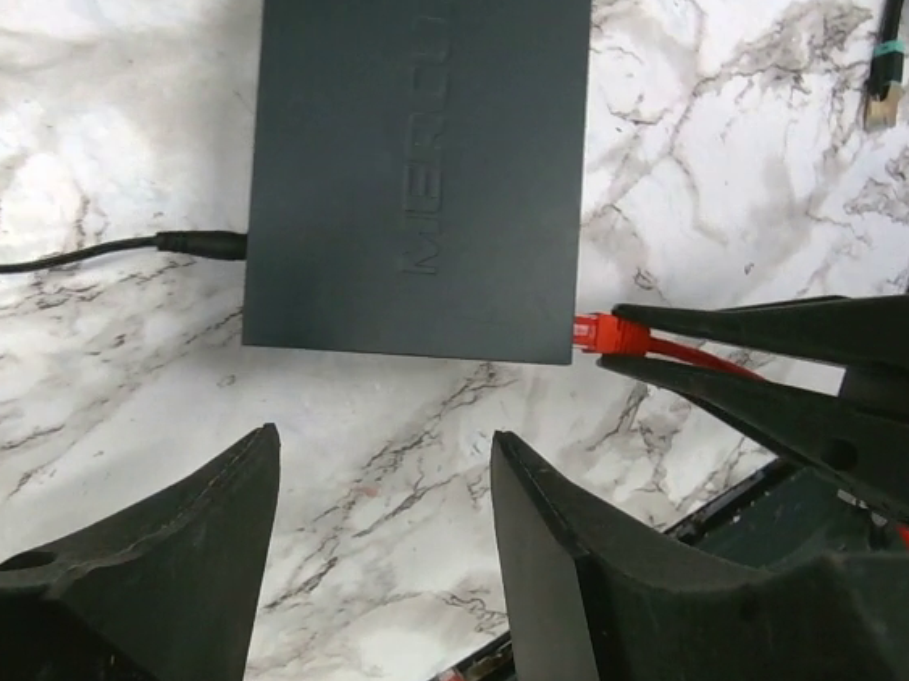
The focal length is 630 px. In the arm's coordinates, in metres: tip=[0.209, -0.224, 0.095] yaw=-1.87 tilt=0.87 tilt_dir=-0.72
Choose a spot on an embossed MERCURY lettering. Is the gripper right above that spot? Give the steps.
Embossed MERCURY lettering: at (431, 25)
Where the gripper would land: (294, 400)
Gap right in the image: about 0.029 m
Gap up in the image: about 0.114 m
Image right, in the arm's axes = (cos(yaw), sin(yaw)) = (cos(-1.87), sin(-1.87)) = (-0.295, -0.956)
Image up, in the arm's axes = (-sin(yaw), cos(yaw)) = (0.956, -0.295)
Move = gap right * image right + gap up * image up = 0.029 * (-0.295, -0.956) + 0.114 * (0.956, -0.295) = (0.100, -0.061) m
New position = tip + move = (0.209, -0.224) + (0.100, -0.061) = (0.309, -0.285) m
Length of the move = sqrt(0.100^2 + (-0.061)^2) = 0.117 m
Lined up (within 0.02 m)? 0.117 >= 0.02, so no
